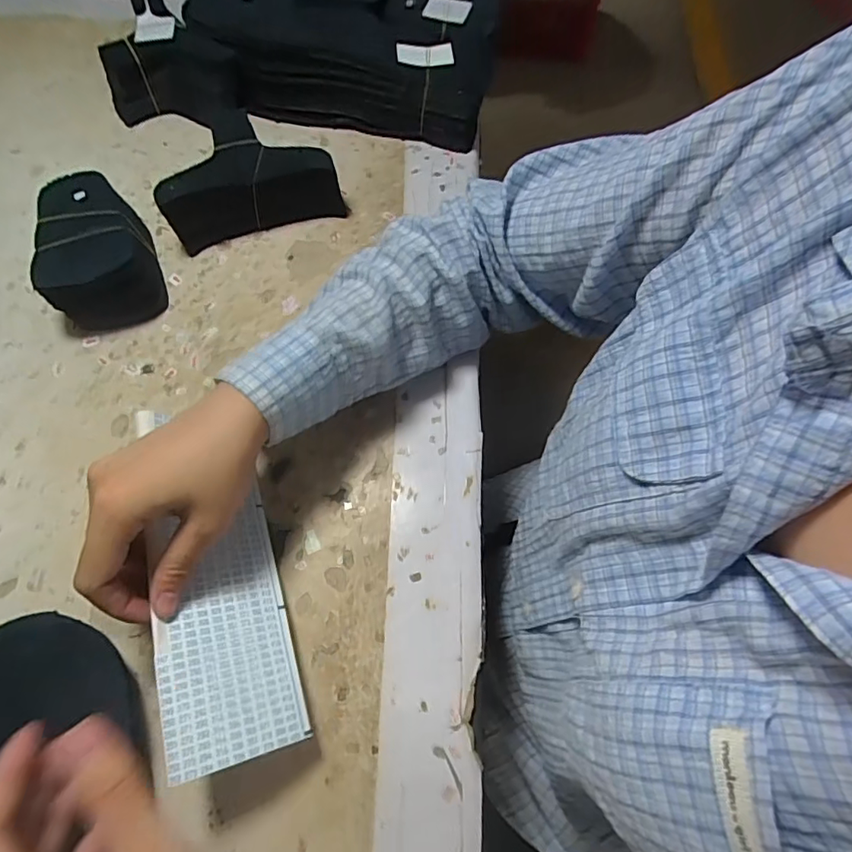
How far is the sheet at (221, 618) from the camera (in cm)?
30.7
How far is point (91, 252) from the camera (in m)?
0.378
